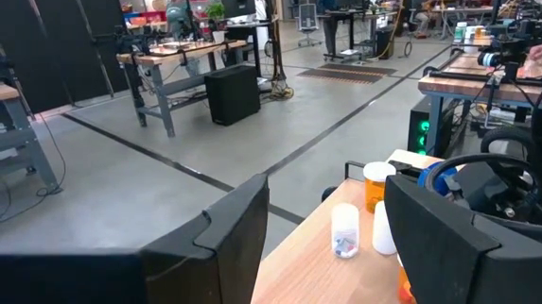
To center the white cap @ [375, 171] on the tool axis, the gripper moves 91mm right and 143mm down.
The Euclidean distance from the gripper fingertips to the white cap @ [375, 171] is 348mm.
